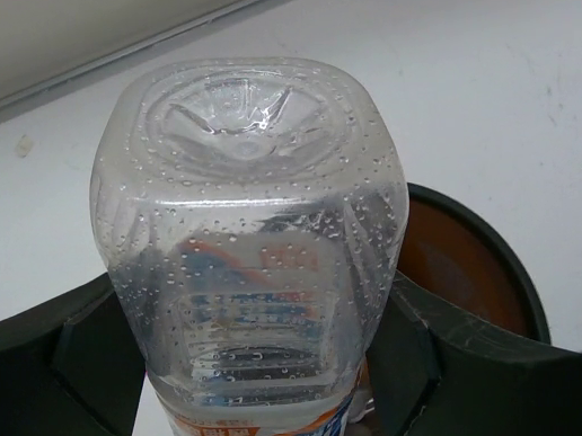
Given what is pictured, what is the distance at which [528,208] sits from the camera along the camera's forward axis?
1.767 feet

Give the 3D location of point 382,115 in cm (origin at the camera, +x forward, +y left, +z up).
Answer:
(58.0, -12.0, 13.4)

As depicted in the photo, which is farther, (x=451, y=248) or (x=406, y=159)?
(x=406, y=159)

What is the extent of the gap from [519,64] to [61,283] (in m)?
0.66

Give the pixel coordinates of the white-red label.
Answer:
(221,430)

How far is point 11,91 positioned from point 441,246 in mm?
605

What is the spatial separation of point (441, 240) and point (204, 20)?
0.50 m

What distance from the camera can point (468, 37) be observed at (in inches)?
24.22

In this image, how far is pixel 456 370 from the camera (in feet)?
0.23

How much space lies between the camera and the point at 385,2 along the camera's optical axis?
0.64 m

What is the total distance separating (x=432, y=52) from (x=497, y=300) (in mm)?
428

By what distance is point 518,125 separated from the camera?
1.876 ft

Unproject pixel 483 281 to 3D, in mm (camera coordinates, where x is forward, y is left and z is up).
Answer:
(297, -127, -42)

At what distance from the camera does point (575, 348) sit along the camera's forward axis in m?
0.49

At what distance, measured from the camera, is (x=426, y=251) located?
0.32 m

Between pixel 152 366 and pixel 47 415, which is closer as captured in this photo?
pixel 47 415

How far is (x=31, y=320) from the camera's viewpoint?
0.09 meters

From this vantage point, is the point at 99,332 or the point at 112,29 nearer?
the point at 99,332
